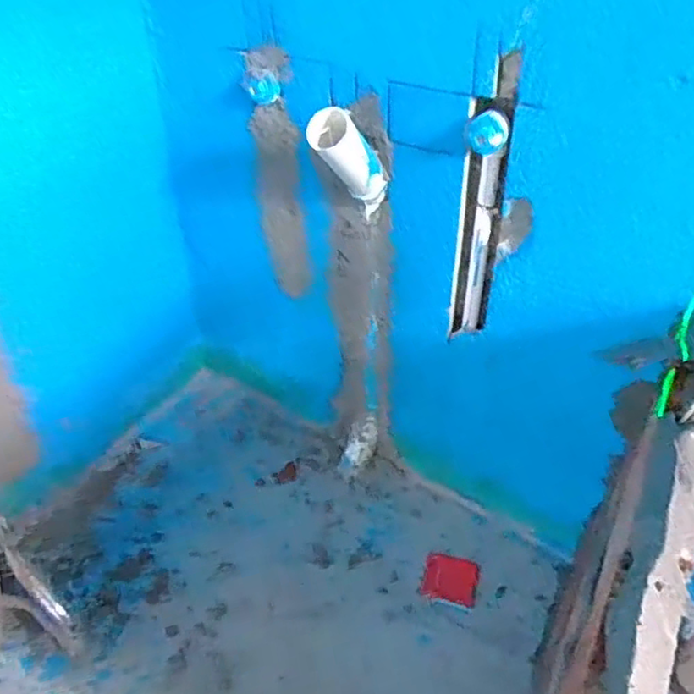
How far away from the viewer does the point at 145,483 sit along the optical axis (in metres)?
1.057

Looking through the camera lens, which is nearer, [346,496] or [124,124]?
[124,124]

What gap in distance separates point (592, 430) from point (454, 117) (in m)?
0.445

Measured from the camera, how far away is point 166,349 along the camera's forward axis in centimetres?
110.8

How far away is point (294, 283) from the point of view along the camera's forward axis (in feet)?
3.133

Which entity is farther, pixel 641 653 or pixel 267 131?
pixel 267 131

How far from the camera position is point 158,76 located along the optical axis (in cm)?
87.1

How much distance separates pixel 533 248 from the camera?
72.5 centimetres

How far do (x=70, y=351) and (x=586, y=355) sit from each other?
749 millimetres

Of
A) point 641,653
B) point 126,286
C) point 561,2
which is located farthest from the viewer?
point 126,286

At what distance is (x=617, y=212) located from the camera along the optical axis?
2.148 feet

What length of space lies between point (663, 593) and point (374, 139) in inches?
22.11

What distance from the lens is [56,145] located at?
821 millimetres

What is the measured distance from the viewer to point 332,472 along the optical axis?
1.059 metres

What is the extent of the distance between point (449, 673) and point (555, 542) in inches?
9.74

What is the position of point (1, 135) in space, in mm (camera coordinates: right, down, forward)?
(-417, -255, 754)

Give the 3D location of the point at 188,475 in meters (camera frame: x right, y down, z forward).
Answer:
(-0.269, 0.218, 1.060)

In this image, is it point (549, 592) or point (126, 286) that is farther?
point (126, 286)

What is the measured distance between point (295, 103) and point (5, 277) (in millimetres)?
438

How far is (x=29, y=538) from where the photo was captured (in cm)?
93.2

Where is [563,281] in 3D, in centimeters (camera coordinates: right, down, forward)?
(25.4, -7.7, 73.4)

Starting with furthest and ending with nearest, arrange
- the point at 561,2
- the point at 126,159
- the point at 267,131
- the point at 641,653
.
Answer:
1. the point at 126,159
2. the point at 267,131
3. the point at 561,2
4. the point at 641,653

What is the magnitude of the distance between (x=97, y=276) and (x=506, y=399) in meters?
0.642
